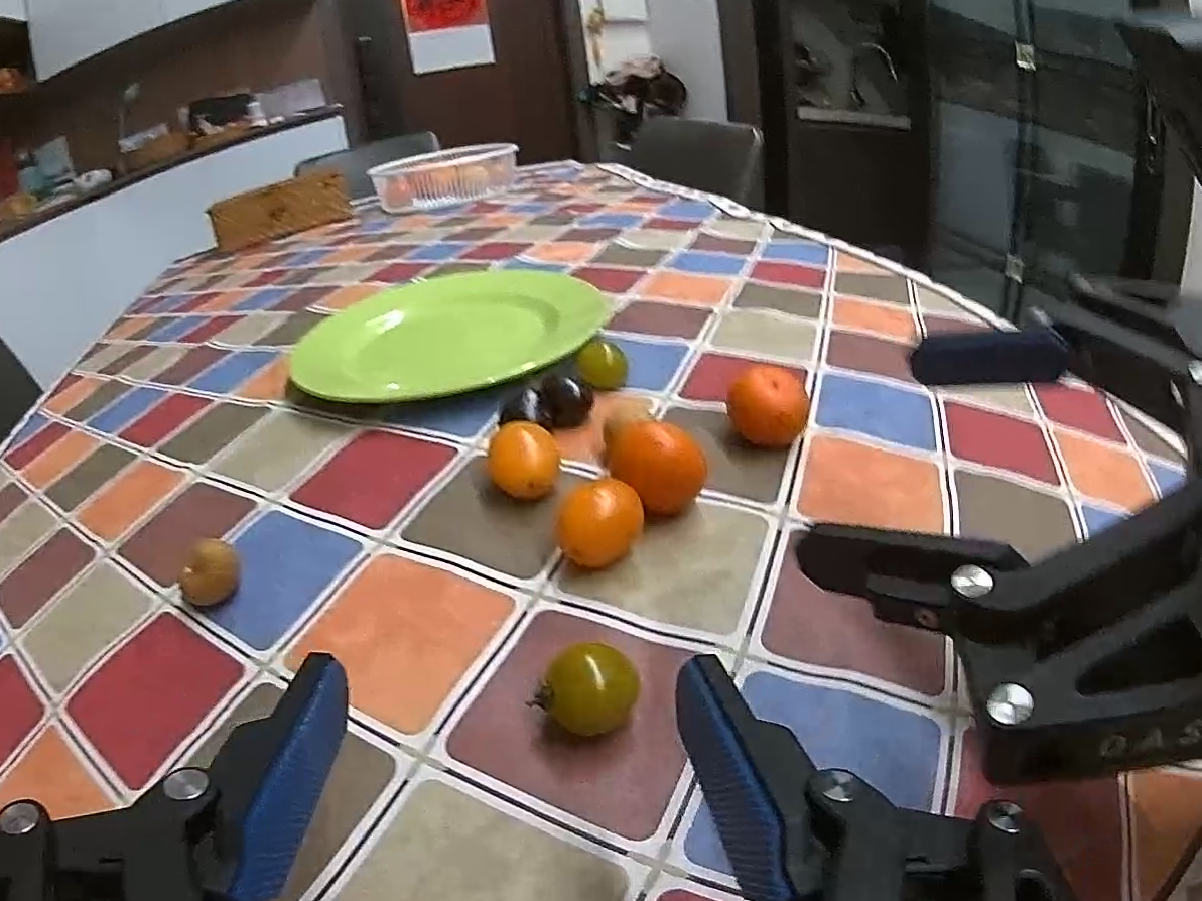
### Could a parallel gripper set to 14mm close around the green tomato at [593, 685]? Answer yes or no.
no

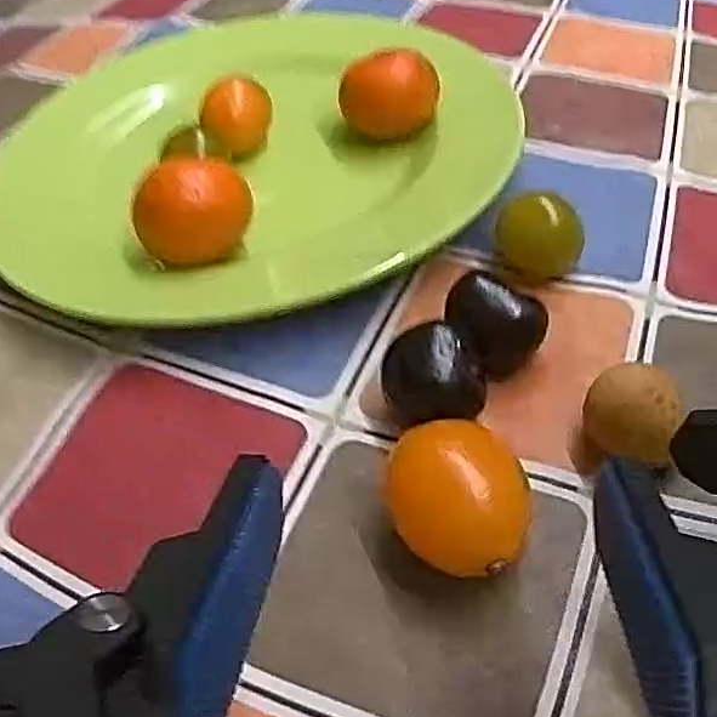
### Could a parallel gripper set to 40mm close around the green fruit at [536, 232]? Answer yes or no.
yes

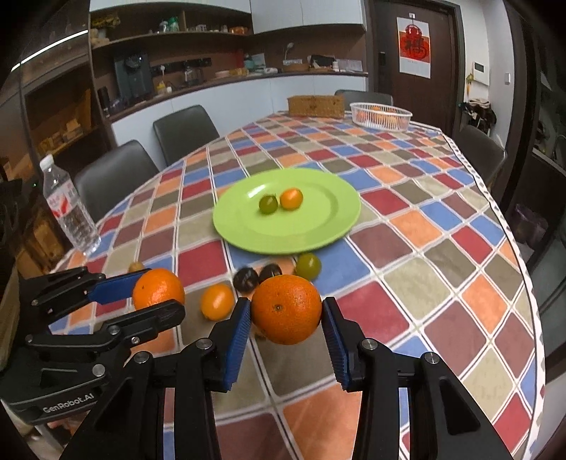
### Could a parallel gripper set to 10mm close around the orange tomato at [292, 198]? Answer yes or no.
no

